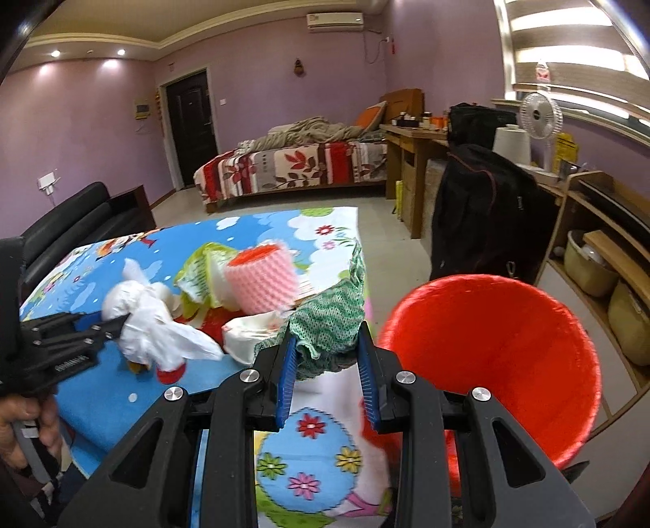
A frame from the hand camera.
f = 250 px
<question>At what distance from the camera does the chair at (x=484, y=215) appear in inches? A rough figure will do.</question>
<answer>24 inches</answer>
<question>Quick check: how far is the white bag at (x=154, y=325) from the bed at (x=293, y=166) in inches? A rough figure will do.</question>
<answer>87 inches</answer>
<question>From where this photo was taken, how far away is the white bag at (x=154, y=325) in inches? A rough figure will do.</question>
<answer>7 inches</answer>
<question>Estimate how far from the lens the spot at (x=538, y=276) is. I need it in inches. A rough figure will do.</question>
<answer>22 inches</answer>
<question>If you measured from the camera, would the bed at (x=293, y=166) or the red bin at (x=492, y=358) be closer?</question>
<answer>the red bin</answer>
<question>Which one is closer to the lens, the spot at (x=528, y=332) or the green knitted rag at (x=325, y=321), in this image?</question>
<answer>the green knitted rag at (x=325, y=321)</answer>
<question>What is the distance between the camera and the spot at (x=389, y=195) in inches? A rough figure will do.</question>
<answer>88 inches</answer>
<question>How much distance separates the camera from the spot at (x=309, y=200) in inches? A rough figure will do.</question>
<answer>95 inches</answer>
